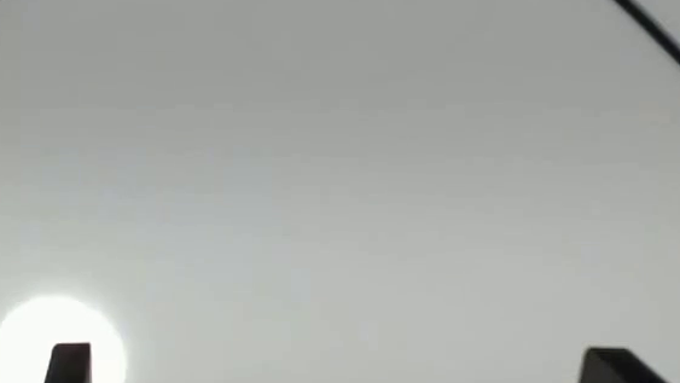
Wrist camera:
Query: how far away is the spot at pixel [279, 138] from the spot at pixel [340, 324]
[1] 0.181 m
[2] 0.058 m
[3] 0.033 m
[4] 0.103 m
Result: 4
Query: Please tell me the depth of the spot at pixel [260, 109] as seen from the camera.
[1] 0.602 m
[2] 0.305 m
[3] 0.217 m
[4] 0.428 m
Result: 4
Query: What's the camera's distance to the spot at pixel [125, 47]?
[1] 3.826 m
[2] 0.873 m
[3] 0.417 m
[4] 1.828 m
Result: 3
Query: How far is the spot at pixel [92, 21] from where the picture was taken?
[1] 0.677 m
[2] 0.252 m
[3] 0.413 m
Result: 3
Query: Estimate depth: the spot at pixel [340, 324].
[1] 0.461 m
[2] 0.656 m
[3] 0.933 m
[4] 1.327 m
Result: 1
